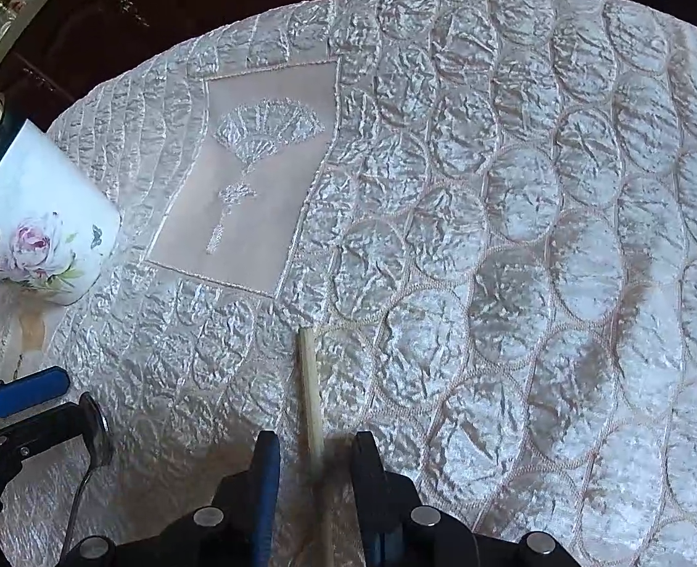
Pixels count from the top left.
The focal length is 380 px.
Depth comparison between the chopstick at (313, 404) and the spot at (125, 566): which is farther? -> The chopstick at (313, 404) lies farther out.
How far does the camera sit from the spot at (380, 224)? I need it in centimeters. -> 16.5 centimeters, roughly.
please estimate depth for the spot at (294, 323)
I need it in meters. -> Approximately 0.159 meters.
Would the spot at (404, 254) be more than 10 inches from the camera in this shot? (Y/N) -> N
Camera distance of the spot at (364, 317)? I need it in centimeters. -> Estimated at 14.9 centimeters.
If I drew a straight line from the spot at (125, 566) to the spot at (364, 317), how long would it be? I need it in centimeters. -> Roughly 11.8 centimeters in a straight line.
